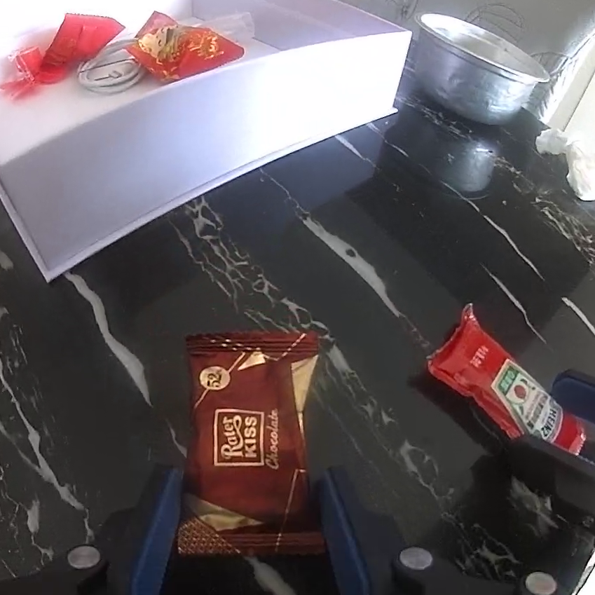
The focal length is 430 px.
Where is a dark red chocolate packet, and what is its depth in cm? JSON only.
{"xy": [244, 473], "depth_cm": 12.0}
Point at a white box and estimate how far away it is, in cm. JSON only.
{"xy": [81, 166], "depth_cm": 13.2}
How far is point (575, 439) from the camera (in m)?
0.128
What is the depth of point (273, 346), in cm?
13.7
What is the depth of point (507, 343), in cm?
15.5
